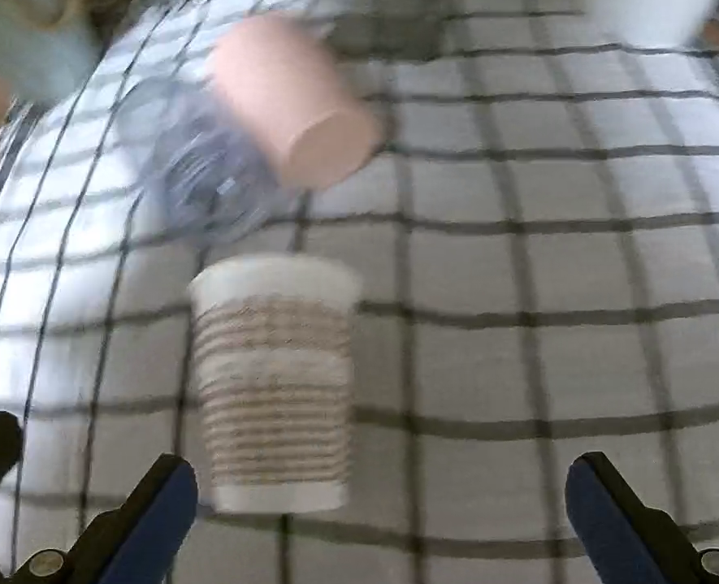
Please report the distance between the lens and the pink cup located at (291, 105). I'd say 24.5 centimetres.
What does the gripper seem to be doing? It seems to be reaching towards a cup, perhaps to pick it up.
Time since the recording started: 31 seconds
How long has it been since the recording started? 31 seconds
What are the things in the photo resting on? They are on a white cloth with a dark grid pattern.
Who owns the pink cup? I can't tell who owns it from the photo.
